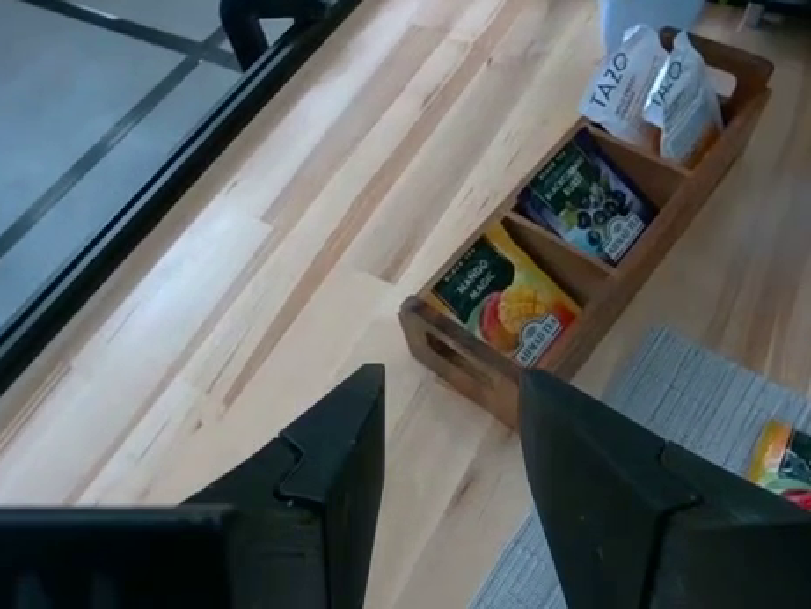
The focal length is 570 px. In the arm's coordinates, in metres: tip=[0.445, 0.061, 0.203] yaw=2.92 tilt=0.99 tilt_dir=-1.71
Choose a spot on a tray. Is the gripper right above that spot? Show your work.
Tray: at (458, 356)
Where the gripper would land: (483, 580)
Gap right in the picture ≈ -0.005 m
Gap up in the picture ≈ 0.090 m
Picture right, in the arm's axes = (cos(yaw), sin(yaw)) = (cos(2.92), sin(2.92)) = (-0.976, 0.220)
Picture up, in the arm's axes = (-sin(yaw), cos(yaw)) = (-0.220, -0.976)
Move = gap right × picture right + gap up × picture up = -0.005 × (-0.976, 0.220) + 0.090 × (-0.220, -0.976) = (-0.015, -0.089) m
Target = tip + move = (0.445, 0.061) + (-0.015, -0.089) = (0.430, -0.028) m
Distance to move = √((-0.015)² + (-0.089)²) = 0.090 m
Lined up (within 0.02 m)? 0.090 ≥ 0.02, so no
